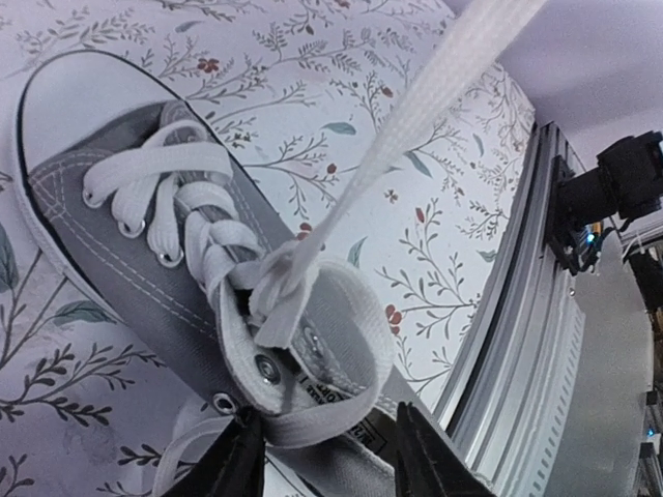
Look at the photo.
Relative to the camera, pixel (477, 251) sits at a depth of 25.5 cm.
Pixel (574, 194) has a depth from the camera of 34.9 cm.
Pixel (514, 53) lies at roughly 46.6 cm from the camera.
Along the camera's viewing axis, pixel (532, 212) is 33.0 cm out.
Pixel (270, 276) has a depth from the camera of 8.6 cm.
